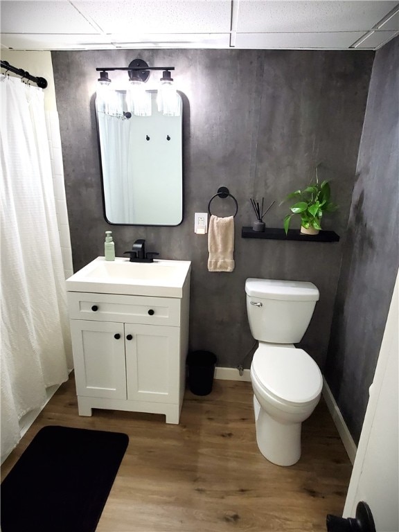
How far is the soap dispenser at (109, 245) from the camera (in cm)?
204.7
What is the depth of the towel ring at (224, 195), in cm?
196.1
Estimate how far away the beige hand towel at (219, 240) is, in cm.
201.4
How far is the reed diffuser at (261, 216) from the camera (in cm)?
196.3
